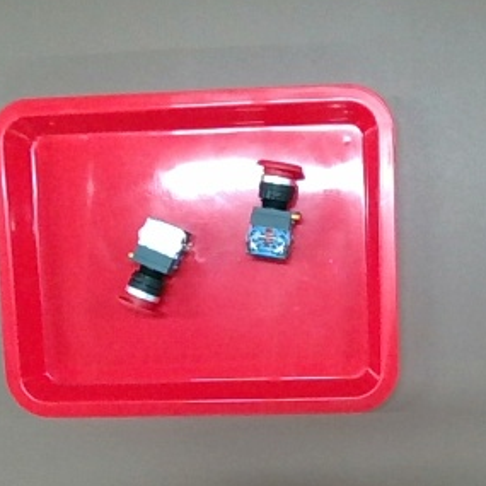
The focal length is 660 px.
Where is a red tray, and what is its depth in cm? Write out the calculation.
Position in the image: (246, 336)
Edges: (189, 93), (198, 413)
Size in pixels = √((198 - 189)² + (413 - 93)²) = 320 px
Real size ≈ 26.2 cm
Distance = focal length × real size / size in pixels = 660 × 26.2 / 320 = 54.0 cm
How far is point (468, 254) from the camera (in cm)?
56.1
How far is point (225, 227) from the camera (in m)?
0.567
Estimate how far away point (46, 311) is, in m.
0.581
